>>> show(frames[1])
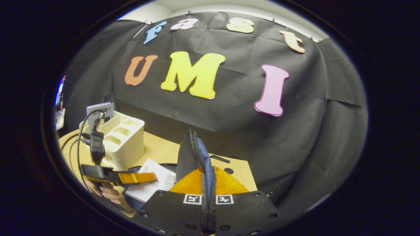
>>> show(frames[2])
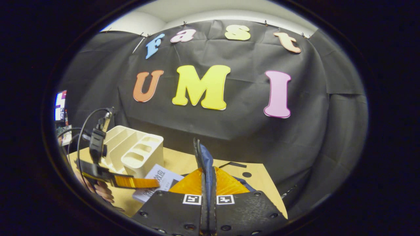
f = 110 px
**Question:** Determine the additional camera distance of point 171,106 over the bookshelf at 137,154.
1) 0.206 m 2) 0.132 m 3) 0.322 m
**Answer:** 3

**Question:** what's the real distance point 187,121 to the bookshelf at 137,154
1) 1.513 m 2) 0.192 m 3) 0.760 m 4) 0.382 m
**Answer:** 4

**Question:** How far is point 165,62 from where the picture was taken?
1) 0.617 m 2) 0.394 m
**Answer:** 1

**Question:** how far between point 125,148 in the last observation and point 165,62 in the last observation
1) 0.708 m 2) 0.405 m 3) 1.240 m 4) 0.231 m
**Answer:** 1

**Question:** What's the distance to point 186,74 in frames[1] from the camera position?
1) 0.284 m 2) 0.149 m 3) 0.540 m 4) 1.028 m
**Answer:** 3

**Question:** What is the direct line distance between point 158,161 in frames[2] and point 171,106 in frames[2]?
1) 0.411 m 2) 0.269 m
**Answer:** 1

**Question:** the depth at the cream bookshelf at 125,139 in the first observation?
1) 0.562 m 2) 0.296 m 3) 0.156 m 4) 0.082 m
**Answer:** 2

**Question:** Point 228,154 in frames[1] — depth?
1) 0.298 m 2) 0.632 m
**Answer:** 2

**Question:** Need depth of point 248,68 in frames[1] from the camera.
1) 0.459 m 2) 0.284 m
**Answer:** 1

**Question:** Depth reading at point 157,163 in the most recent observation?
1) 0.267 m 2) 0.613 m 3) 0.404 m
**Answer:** 3

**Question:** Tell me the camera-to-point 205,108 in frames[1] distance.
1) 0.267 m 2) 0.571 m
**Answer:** 2

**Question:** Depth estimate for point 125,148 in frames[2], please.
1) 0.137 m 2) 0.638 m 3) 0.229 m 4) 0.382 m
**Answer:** 4

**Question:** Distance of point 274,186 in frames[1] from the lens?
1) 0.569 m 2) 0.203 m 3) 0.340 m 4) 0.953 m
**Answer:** 1

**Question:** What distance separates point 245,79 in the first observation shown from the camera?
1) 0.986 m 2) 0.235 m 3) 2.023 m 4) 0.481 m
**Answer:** 4

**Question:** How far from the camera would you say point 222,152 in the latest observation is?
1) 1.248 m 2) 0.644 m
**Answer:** 2

